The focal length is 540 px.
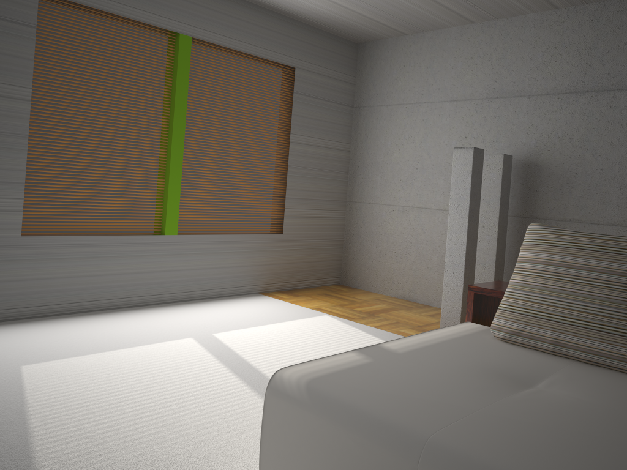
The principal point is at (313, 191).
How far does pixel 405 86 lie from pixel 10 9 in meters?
4.15

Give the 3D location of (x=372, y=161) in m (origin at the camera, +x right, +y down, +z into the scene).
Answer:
(0.74, -0.37, 6.77)

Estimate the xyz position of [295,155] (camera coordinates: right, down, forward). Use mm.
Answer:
(-211, -421, 6337)

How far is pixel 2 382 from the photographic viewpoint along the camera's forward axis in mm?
3023

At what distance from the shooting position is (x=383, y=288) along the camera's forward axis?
6557 mm

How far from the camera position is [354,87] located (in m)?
7.02

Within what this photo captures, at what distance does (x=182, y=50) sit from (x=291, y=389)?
13.2ft

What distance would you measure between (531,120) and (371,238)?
2353 millimetres

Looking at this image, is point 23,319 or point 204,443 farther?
point 23,319

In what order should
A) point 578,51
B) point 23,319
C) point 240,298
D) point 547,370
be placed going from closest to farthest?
point 547,370
point 23,319
point 578,51
point 240,298

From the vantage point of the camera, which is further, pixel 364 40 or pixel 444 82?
pixel 364 40

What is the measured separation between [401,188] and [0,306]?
13.9ft

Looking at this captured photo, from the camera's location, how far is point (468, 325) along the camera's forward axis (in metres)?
3.02

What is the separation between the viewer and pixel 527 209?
212 inches

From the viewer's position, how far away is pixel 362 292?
662 centimetres

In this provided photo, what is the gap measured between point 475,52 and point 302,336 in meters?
3.57

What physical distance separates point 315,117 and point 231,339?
3.19 meters

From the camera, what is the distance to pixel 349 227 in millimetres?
6977

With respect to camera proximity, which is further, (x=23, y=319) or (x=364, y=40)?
(x=364, y=40)

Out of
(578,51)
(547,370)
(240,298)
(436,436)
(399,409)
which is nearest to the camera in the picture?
(436,436)

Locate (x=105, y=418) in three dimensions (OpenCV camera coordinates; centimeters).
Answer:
(-103, 112, 267)

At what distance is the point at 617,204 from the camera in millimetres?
4825

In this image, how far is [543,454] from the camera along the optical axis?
59.5 inches
